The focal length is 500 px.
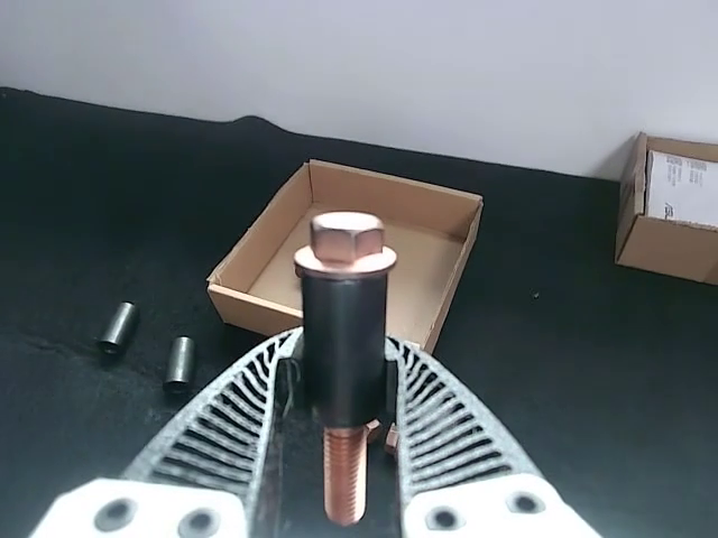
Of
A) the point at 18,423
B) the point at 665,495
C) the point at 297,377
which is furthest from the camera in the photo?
the point at 18,423

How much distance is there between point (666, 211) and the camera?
15.06 inches

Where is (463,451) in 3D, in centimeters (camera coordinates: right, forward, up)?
(1.6, 9.2, -3.3)

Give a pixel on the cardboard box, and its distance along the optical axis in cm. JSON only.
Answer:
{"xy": [249, 308], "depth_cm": 34.2}

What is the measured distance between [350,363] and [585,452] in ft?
0.793

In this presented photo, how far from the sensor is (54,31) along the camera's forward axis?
593mm

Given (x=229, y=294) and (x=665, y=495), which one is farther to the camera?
(x=229, y=294)

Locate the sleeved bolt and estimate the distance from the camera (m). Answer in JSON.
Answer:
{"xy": [349, 240], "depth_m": 0.108}

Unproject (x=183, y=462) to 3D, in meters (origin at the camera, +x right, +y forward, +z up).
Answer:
(-0.032, 0.086, -0.033)

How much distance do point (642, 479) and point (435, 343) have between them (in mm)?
145

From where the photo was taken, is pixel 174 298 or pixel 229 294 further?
pixel 174 298

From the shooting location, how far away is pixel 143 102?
623 mm

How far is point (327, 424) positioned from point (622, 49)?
0.414 metres

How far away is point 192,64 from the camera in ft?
1.834

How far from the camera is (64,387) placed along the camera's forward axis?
13.57 inches

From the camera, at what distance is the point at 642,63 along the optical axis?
1.338 ft

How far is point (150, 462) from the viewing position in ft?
0.276

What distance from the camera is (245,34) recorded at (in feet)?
1.678

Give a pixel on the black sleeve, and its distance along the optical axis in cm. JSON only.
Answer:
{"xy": [342, 319], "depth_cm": 11.1}
